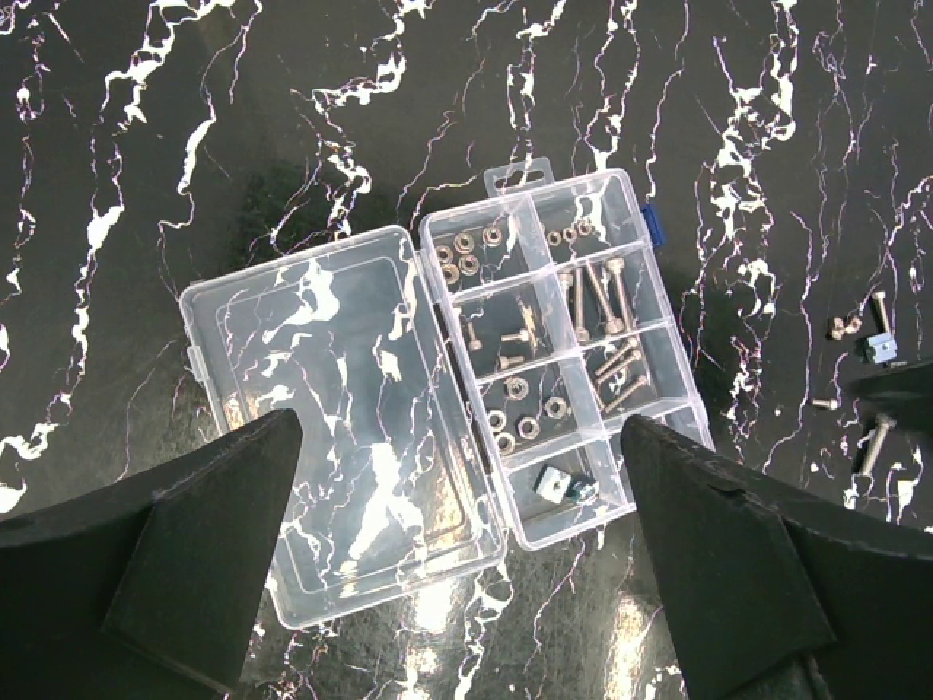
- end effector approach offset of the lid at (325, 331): 15 centimetres
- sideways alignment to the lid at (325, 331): 8 centimetres to the left
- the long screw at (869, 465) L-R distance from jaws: 29 centimetres to the right
